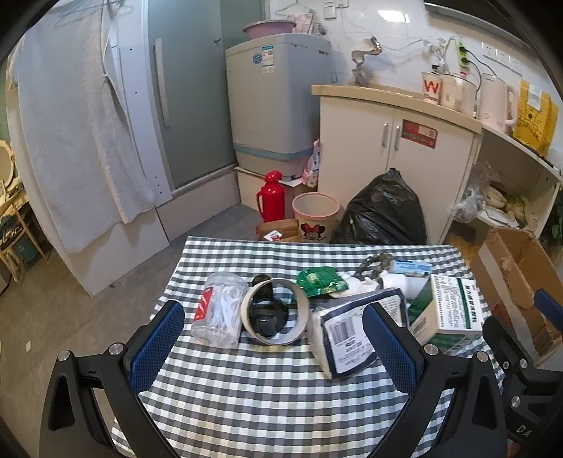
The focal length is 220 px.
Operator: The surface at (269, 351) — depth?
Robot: It's about 0.248 m away.
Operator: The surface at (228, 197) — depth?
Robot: It's about 1.437 m away.
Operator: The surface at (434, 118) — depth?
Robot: It's about 0.527 m away.
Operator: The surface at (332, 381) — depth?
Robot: It's about 0.211 m away.
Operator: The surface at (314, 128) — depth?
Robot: It's about 0.991 m away.
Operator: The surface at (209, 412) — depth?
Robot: It's about 0.184 m away.
